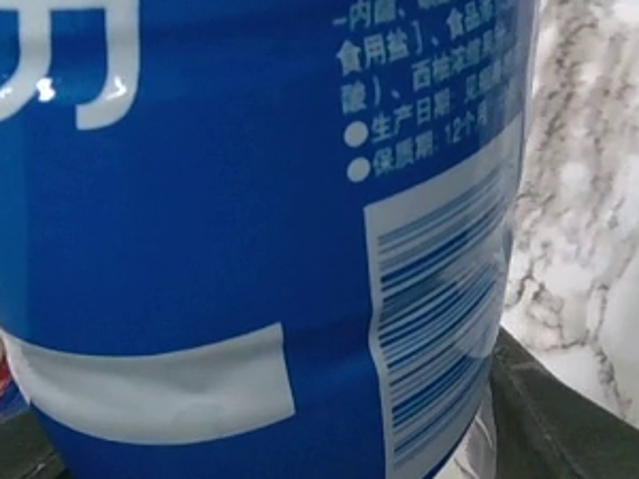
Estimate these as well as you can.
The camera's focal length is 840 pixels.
In this image, is pixel x=382, y=414 over 20 cm away from the camera? Return JSON.
Answer: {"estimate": false}
distance from pixel x=531, y=433 to pixel x=30, y=369 in cm? Return JSON.
Answer: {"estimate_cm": 5.2}
What is the Euclidean distance between pixel x=382, y=414 and pixel x=154, y=118 in cm? Return JSON.
Answer: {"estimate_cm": 3.8}
Can you tell how far pixel x=30, y=369 is from the camera in cm? Return JSON.
Answer: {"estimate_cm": 8.1}
Could you estimate how far pixel x=148, y=213 is from the camera in cm? Return JSON.
Answer: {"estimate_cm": 6.8}
Pixel x=158, y=152 vs pixel x=531, y=433, which is nearer the lens? Return JSON.
Answer: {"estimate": "pixel x=158, y=152"}
Say the depth of pixel x=154, y=118. Measure in cm. Return JSON.
Answer: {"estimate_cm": 6.4}
Pixel x=71, y=365 is how far from the camera in cm? Return JSON.
Answer: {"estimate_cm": 7.6}
